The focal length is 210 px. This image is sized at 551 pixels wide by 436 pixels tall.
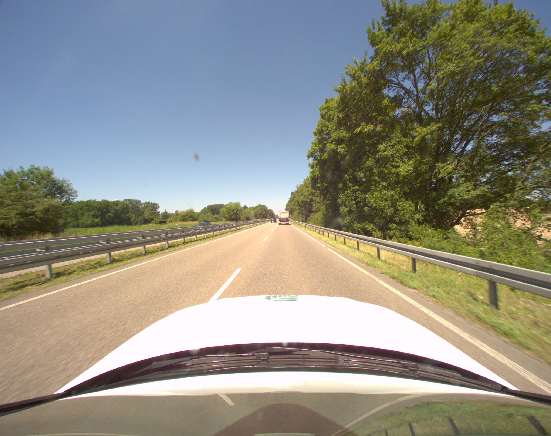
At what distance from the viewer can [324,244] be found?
12.1m

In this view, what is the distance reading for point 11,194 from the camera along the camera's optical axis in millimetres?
19014

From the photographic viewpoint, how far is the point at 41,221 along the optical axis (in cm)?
2034

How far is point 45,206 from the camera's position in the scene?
2094 centimetres

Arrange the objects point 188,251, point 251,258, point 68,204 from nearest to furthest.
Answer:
point 251,258 < point 188,251 < point 68,204

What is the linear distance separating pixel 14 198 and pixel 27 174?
18.6ft

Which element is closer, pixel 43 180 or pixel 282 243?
pixel 282 243

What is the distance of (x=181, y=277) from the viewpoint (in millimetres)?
5439

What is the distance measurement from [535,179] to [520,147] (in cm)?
451

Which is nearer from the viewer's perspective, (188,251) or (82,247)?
(82,247)

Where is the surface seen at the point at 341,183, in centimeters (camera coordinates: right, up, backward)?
(657, 346, -2167)

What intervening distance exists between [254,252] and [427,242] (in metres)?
6.84

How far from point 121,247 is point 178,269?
3535 millimetres

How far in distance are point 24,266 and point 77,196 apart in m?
27.8

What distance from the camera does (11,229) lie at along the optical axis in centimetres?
1918

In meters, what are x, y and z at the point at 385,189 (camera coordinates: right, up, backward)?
(6.22, 1.58, -12.02)

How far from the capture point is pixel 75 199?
1012 inches

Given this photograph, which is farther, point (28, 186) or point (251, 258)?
point (28, 186)

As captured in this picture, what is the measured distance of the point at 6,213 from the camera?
18.1 meters

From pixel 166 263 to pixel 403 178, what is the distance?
11.9 m

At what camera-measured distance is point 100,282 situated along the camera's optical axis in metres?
5.21

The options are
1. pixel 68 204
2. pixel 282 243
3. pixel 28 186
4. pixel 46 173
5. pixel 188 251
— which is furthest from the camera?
pixel 68 204

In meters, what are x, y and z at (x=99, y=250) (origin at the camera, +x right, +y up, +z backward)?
(-6.31, -1.16, -7.24)
